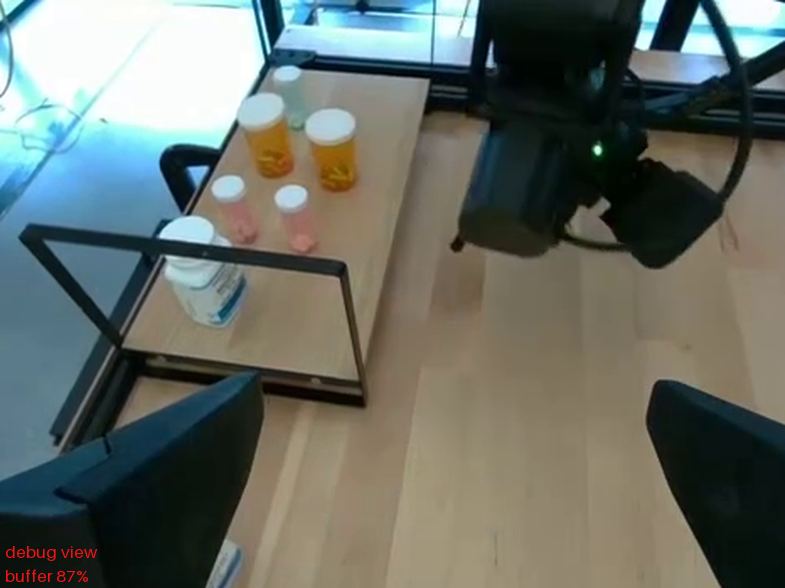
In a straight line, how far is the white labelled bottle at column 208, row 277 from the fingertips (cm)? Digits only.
33.2

